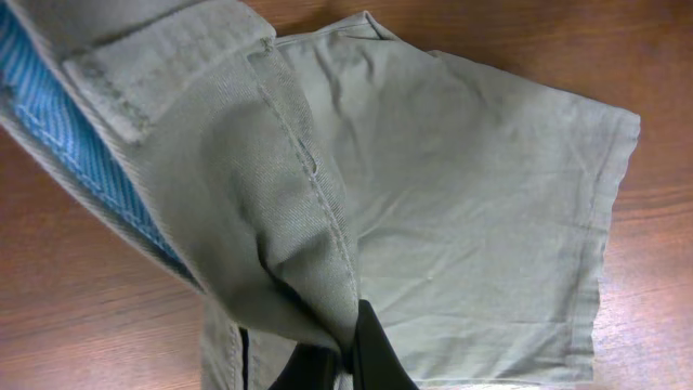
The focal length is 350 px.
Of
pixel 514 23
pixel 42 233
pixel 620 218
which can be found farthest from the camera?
pixel 620 218

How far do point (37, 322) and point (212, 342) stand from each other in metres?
0.13

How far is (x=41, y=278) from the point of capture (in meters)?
0.27

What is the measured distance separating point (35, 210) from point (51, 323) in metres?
0.09

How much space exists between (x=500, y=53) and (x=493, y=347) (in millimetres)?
262

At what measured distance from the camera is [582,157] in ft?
1.05

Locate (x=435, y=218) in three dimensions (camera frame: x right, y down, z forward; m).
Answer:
(0.076, 0.019, 0.304)

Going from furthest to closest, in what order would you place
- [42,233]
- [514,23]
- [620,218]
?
[620,218] → [514,23] → [42,233]

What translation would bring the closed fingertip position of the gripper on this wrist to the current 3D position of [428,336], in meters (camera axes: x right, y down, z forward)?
(0.072, 0.091, 0.215)

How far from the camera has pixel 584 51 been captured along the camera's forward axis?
0.31 meters

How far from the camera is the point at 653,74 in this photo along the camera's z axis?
0.32 meters

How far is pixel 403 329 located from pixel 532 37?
28.1 centimetres

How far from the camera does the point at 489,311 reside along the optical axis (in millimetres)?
315

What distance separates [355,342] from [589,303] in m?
0.35

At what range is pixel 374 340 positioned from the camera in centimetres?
7.0

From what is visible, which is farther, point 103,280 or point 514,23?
point 514,23

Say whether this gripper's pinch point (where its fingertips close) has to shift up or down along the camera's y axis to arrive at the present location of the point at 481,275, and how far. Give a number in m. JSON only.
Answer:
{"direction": "down", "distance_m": 0.037}

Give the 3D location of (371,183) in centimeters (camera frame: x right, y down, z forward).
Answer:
(2.0, -1.0, 29.6)

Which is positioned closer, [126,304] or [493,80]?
[126,304]

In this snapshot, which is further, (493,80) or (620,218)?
(620,218)

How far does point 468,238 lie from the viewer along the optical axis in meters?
0.31

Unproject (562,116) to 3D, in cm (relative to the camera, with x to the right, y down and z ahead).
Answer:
(19.4, -7.2, 31.6)

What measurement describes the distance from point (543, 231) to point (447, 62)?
0.573 ft

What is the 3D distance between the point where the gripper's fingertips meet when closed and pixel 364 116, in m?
0.22

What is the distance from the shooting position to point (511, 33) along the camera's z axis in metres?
0.30

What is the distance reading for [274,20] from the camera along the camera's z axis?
0.28 metres

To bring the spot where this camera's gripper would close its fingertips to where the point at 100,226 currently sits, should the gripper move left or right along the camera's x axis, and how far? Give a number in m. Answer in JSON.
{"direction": "left", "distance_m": 0.194}
